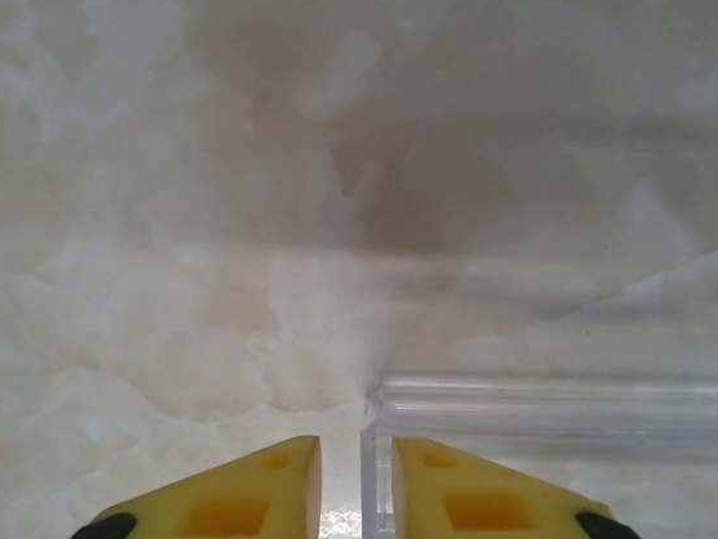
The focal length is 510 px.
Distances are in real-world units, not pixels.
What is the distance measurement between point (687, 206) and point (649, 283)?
0.022 meters

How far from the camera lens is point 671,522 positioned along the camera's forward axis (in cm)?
14.3

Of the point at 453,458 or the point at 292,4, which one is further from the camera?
the point at 292,4

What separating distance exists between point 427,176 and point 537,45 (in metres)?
0.042

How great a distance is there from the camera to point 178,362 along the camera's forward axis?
145 millimetres

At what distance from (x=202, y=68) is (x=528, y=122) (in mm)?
86

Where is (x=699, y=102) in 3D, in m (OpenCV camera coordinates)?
(0.085, -0.042, 0.126)

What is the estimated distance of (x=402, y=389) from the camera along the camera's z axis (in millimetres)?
142

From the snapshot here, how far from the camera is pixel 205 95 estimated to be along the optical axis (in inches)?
5.22

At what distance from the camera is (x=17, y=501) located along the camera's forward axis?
15.5 centimetres

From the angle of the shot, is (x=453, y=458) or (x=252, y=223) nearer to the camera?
(x=453, y=458)

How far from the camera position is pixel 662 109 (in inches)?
4.98

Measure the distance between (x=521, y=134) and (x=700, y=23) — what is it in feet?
0.162

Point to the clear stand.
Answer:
(560, 470)

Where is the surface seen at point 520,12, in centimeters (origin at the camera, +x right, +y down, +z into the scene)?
(4.0, -6.4, 12.5)

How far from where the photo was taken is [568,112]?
0.128 meters

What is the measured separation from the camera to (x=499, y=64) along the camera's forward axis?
0.127m

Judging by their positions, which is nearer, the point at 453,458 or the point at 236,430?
the point at 453,458
